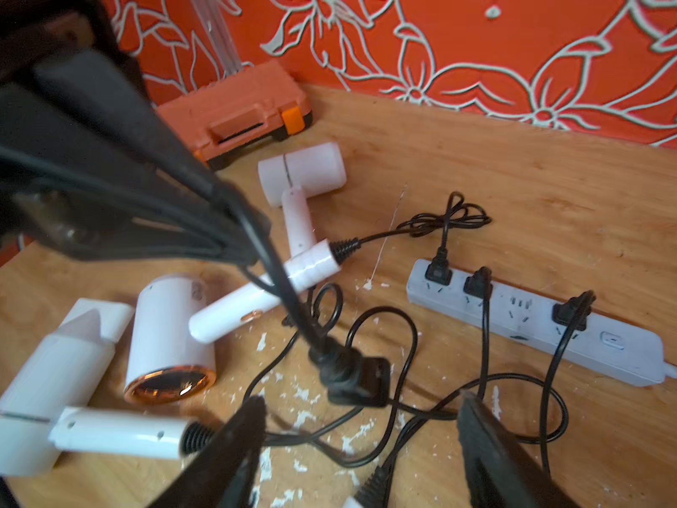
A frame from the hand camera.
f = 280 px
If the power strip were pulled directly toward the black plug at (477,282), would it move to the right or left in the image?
left
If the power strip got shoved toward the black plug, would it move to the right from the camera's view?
no
